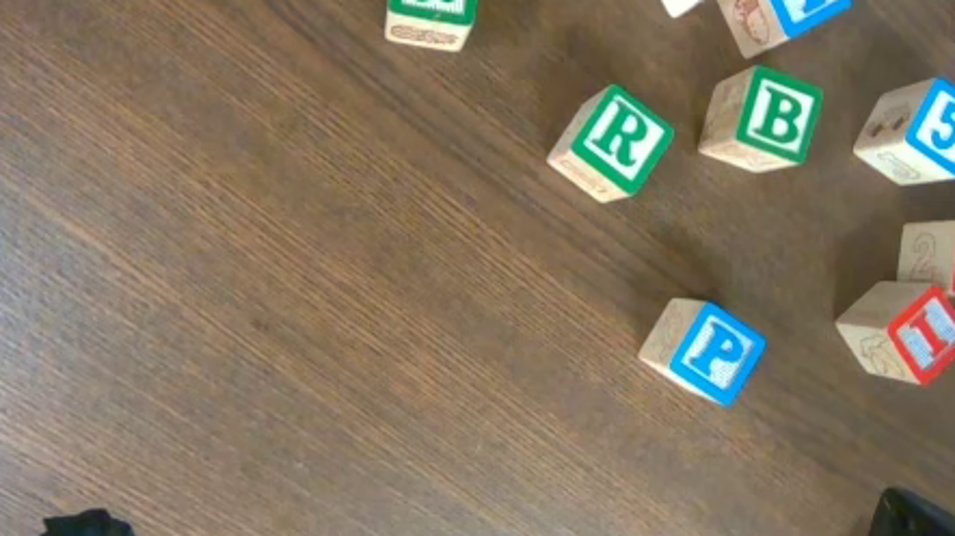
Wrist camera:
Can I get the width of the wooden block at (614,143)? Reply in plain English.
Looks like 3.4 cm.

